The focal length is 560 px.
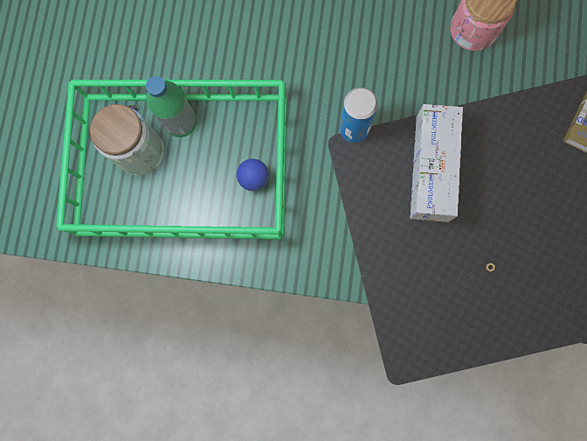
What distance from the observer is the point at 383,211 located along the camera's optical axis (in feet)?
3.237

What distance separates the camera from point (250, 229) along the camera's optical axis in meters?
0.909

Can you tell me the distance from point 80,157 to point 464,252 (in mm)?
704

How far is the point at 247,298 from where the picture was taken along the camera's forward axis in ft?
5.800

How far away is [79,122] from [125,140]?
0.689 feet

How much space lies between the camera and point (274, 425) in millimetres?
1705

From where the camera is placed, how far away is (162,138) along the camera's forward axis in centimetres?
102.1

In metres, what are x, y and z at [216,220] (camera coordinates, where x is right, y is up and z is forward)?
(-0.138, 0.001, 0.994)

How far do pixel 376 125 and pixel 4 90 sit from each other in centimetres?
70.0

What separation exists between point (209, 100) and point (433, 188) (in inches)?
16.99

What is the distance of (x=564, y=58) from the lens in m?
1.021

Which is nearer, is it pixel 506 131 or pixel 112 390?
pixel 506 131

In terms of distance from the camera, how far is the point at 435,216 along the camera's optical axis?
93.9 centimetres

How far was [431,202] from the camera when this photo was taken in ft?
3.021

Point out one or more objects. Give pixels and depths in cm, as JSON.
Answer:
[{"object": "box", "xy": [437, 163], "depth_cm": 93.1}, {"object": "jar", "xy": [127, 139], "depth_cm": 87.8}, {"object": "can", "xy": [358, 114], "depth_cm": 87.6}]

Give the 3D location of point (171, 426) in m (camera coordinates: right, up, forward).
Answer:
(-0.376, -0.635, 1.713)
